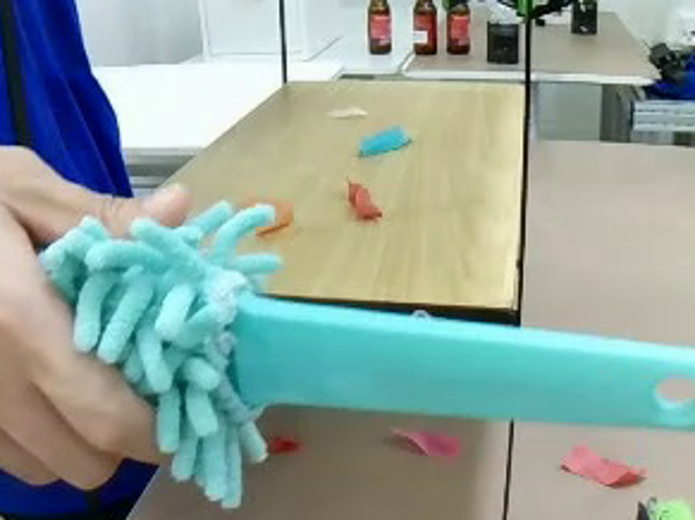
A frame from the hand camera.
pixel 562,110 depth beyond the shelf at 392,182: 9.5 ft
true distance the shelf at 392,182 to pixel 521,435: 0.6 ft
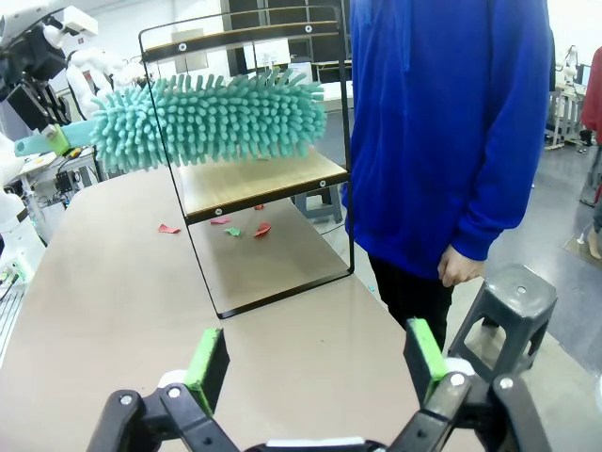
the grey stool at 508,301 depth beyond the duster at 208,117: 1.9 ft
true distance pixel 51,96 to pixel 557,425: 5.2 ft
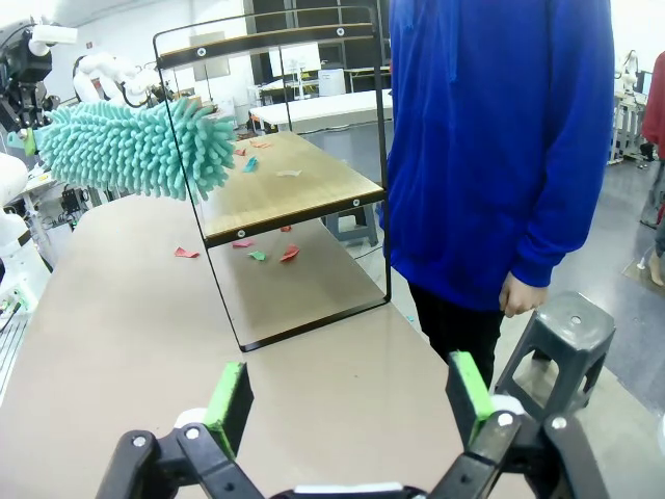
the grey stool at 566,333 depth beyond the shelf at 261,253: 0.9 ft
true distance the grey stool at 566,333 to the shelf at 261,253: 2.9 ft
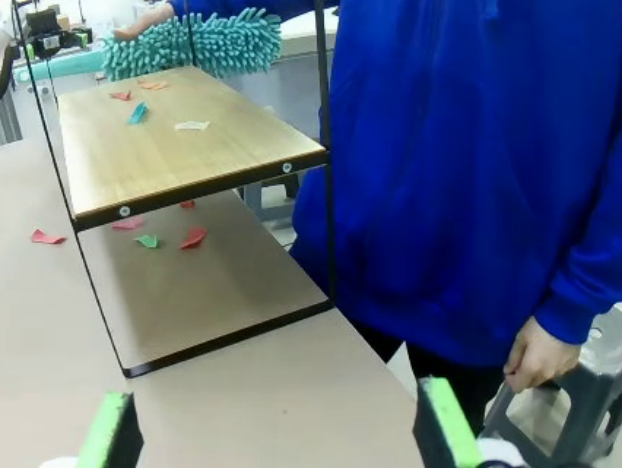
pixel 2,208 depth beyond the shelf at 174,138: 0.9 ft
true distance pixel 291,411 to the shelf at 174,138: 0.8 ft
